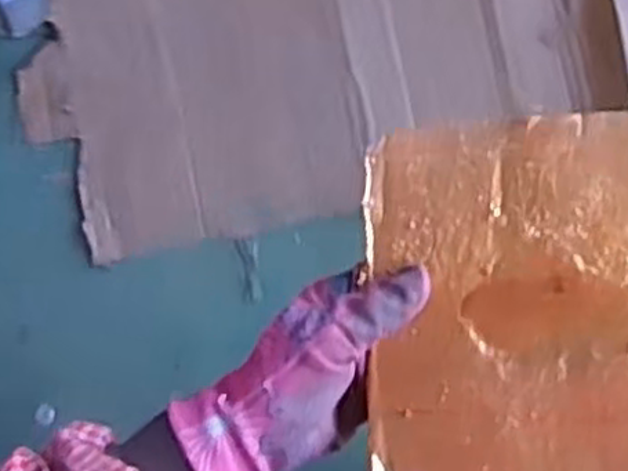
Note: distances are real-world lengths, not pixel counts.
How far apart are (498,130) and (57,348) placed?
1.060 metres

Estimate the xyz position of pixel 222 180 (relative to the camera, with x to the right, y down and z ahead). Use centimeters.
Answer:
(-12.8, -7.7, 139.0)

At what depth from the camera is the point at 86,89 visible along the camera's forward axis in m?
1.424

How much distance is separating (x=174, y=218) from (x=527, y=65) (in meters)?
0.537

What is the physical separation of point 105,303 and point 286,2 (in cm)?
49.2

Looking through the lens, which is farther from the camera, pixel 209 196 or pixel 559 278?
pixel 209 196

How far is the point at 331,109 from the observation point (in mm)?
1352

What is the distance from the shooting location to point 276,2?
1.396 meters

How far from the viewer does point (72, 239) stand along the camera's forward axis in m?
1.399

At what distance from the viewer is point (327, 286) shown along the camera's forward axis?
45.2 centimetres

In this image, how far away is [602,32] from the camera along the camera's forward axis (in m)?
1.294

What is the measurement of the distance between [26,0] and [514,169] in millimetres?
1172

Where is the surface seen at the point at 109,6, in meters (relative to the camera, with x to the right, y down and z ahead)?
(-0.292, -0.328, 1.431)

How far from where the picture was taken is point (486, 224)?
439 mm

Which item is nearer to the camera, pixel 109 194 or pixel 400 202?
pixel 400 202

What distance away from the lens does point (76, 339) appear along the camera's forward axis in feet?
4.538

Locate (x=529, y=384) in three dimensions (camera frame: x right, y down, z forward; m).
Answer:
(0.095, 0.066, 0.428)

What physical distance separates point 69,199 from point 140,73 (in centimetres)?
20.5

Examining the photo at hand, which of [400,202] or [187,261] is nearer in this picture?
[400,202]

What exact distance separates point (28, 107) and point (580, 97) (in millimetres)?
778

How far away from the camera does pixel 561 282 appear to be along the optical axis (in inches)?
16.95
